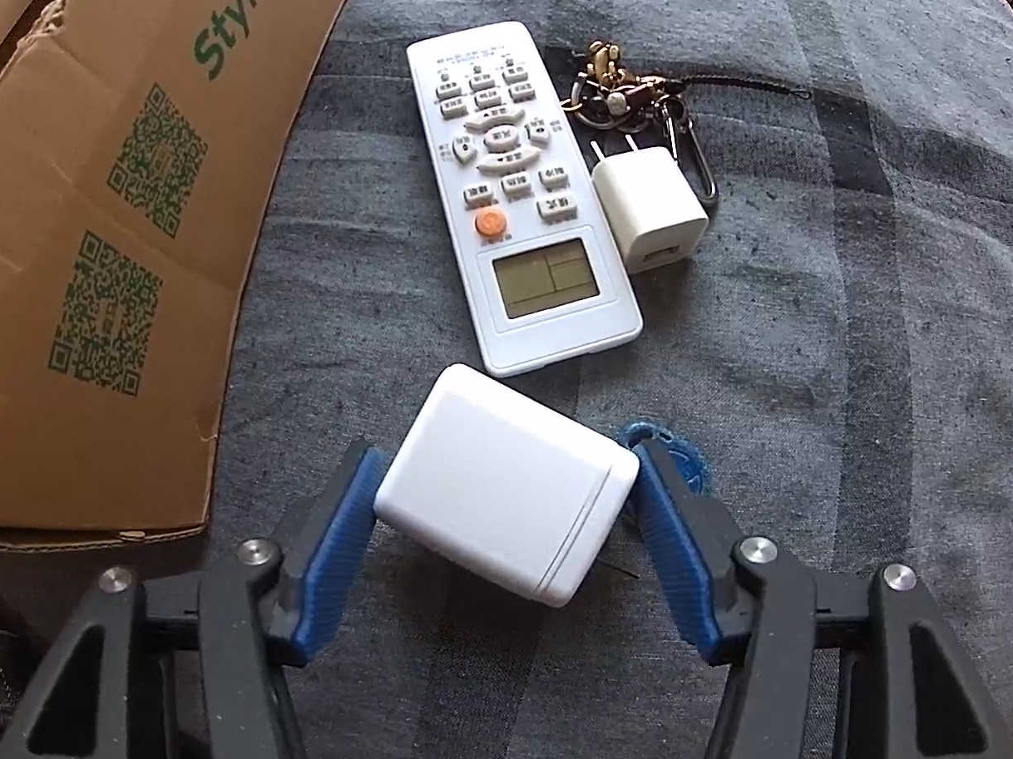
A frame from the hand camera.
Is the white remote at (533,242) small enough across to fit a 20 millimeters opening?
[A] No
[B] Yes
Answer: A
